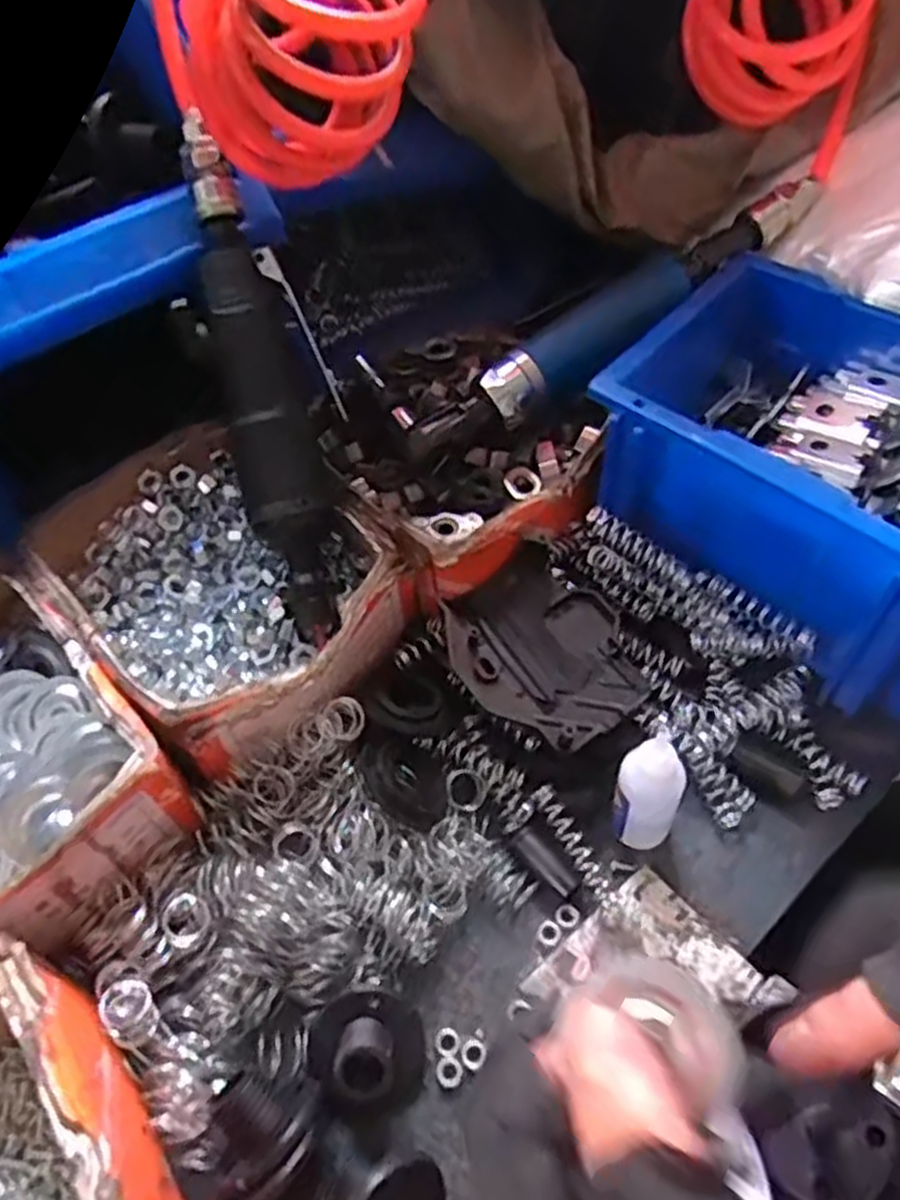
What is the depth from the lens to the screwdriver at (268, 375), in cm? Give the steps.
Opposite edges: (185, 114), (329, 637)
Physical size across the view ≈ 25.7 cm
Size in the image = sqrt((329 - 185)^2 + (637 - 114)^2) = 542 px
Focal length ≈ 800 px
Depth = focal length * physical size / size in the image = 800 * 25.7 / 542 = 37.9 cm
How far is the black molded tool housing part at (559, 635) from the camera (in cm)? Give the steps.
Opposite edges: (487, 581), (608, 733)
Physical size across the view ≈ 9.1 cm
Size in the image = sqrt((608 - 487)^2 + (733 - 581)^2) = 194 px
Depth = focal length * physical size / size in the image = 800 * 9.1 / 194 = 37.5 cm
